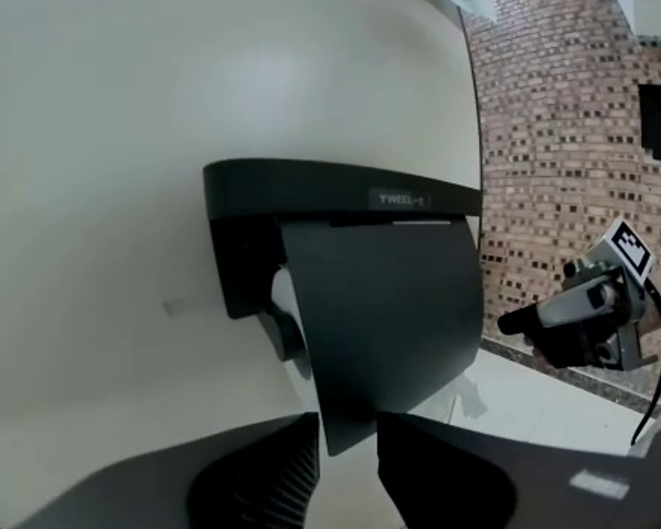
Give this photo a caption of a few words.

Gripper approaching a black wall-mounted dispenser

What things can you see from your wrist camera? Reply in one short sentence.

I can see a black wall-mounted dispenser with a hanging flap, a pale wall, a patterned brown tiled surface, another gripper with a square marker, and my own gripper's dark fingers.

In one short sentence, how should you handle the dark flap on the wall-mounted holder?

Grip it gently near its free lower edge and swing it slowly on its hinge without pulling hard on the wall mount.

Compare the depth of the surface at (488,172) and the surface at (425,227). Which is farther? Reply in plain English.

The surface at (488,172) is the farther one.

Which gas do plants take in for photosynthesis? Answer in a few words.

Carbon dioxide

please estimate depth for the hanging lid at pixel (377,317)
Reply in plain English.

It's 9 cm away.

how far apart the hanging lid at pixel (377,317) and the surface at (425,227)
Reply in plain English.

Somewhere around 7 cm.

